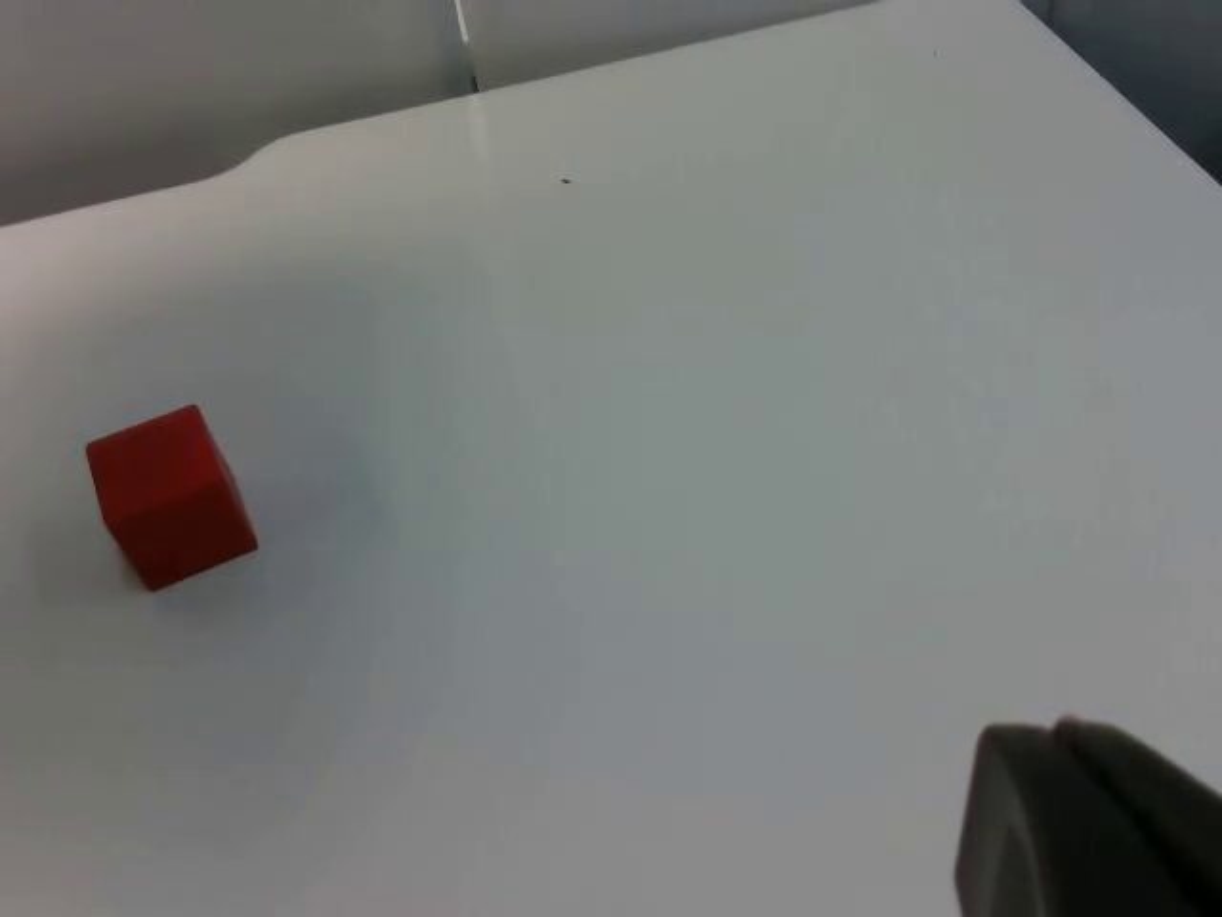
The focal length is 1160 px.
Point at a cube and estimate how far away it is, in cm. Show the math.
Pixel: (172, 497)
Endpoints: (138, 425), (197, 572)
Span in pixels = √((197 − 138)² + (572 − 425)²) = 158 px
Real span ≈ 6.8 cm
Depth = focal length × real span / span in pixels = 1160 × 6.8 / 158 = 49.9 cm
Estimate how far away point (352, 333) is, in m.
0.612
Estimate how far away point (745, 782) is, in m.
0.428
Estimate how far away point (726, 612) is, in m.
0.477
